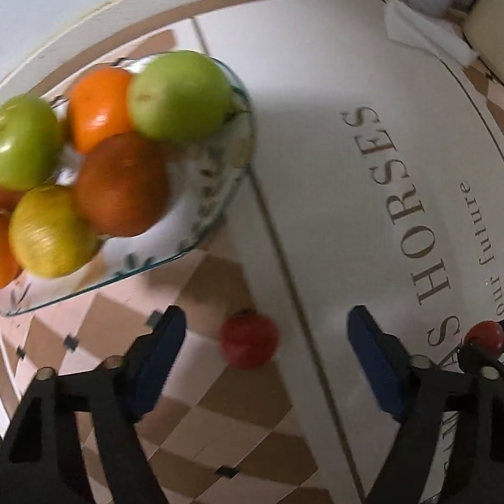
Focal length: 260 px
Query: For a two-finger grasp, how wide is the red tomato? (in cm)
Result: Approximately 3.1 centimetres.
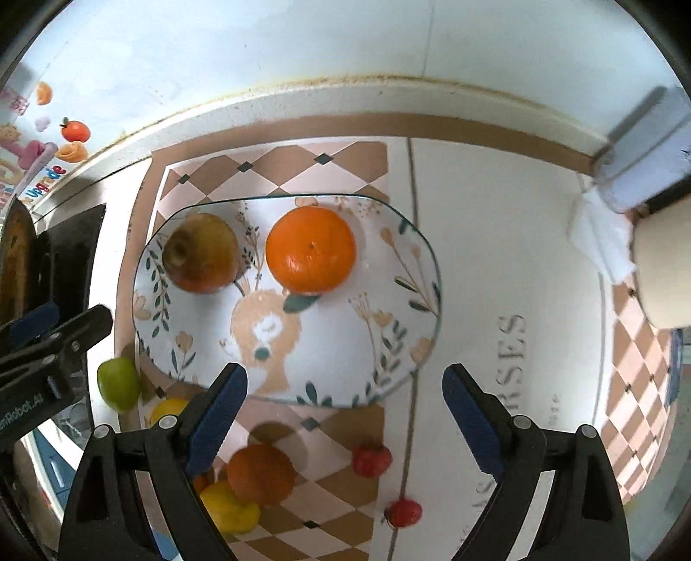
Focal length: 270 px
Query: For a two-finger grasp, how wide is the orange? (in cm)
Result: Approximately 6.0 centimetres.
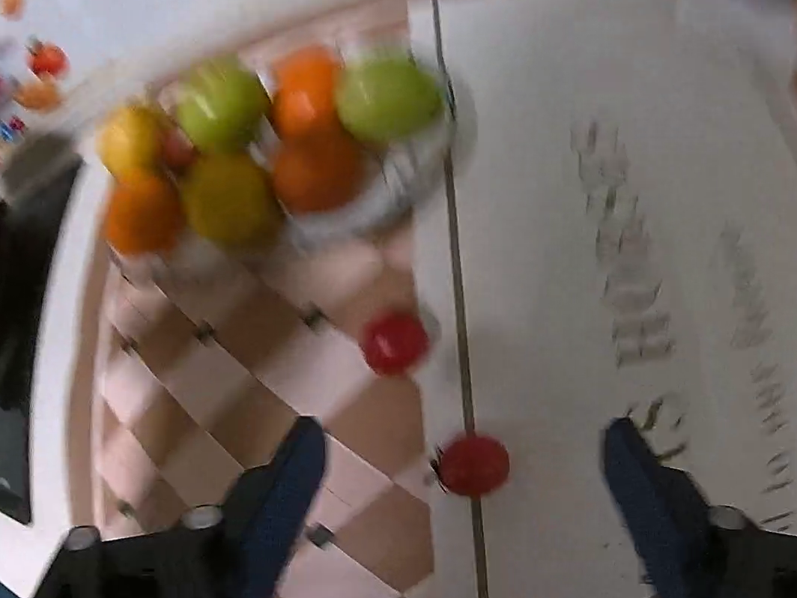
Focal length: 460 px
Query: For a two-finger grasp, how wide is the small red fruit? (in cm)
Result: Approximately 3.2 centimetres.
